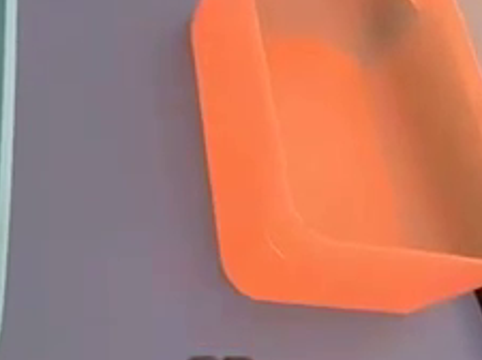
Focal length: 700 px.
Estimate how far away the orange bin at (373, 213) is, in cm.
34.9
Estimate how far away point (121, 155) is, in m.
0.32
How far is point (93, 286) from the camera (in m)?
0.28
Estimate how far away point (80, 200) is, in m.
0.30
